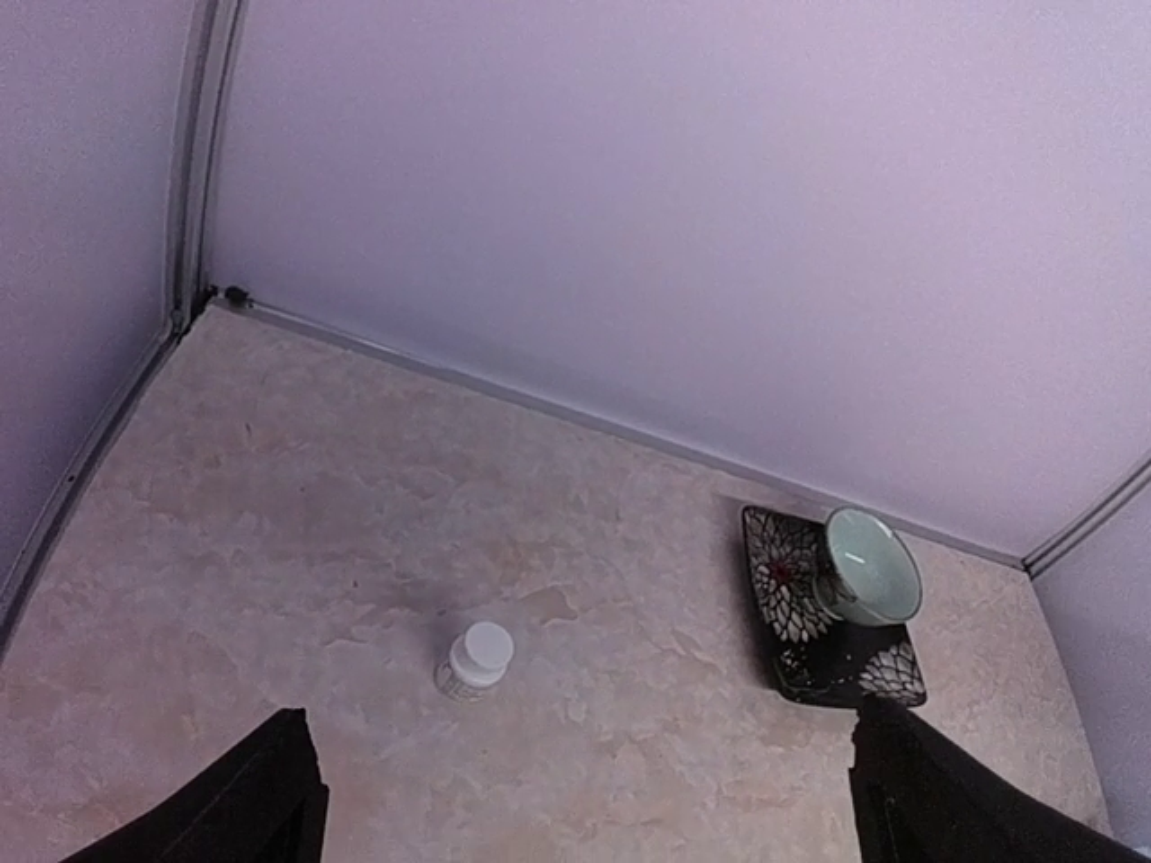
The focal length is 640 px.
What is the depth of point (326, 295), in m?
0.529
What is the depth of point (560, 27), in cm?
37.1
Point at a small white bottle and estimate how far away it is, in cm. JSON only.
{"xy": [477, 660], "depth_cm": 32.3}
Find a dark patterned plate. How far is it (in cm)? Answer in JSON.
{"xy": [829, 660], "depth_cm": 49.5}
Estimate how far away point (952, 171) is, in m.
0.429
